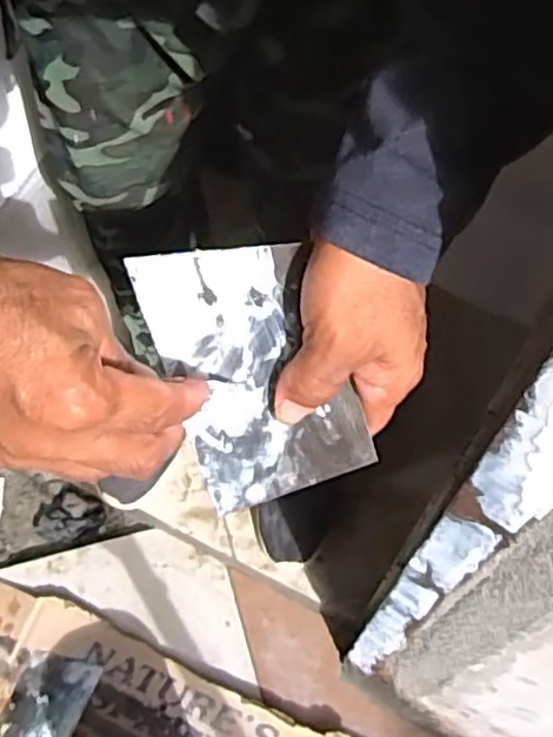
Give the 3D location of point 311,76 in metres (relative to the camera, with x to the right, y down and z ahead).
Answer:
(0.024, -0.209, 0.549)

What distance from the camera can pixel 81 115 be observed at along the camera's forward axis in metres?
0.633

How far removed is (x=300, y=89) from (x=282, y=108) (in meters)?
0.026

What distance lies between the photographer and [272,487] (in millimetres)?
406

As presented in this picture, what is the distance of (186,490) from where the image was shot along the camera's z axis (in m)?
1.082

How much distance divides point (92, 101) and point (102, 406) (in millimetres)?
413

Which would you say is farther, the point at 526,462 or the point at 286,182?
the point at 286,182

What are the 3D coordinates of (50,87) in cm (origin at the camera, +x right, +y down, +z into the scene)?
(-18.8, -23.3, 61.7)

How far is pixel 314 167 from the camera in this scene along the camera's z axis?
1.918 feet

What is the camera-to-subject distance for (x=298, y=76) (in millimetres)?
552

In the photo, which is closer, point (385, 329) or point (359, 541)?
point (385, 329)

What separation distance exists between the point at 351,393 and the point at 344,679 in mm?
727

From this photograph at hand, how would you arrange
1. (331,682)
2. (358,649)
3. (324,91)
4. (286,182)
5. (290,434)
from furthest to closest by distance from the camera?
(331,682), (358,649), (286,182), (324,91), (290,434)

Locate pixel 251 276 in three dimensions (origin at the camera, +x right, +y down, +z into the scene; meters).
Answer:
(-0.013, -0.044, 0.367)

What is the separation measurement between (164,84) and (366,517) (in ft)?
2.306

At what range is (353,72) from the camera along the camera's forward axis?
0.539m

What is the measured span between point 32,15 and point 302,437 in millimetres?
402

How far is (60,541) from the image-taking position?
1.094 m

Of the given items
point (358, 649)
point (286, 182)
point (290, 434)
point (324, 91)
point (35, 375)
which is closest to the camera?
point (35, 375)

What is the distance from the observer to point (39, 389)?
28.4 centimetres

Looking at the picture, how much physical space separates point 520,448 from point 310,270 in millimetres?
126

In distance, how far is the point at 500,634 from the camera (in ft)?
1.783

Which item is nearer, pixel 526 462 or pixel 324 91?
pixel 526 462
